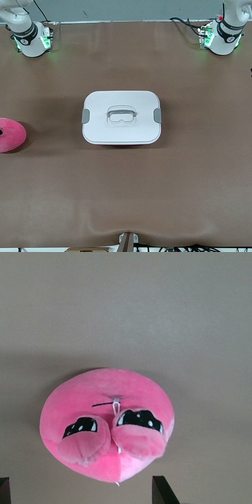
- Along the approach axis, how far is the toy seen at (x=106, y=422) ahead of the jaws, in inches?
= 3.4
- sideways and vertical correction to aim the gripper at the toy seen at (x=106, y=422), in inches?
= 0.8 to the right, 0.7 up
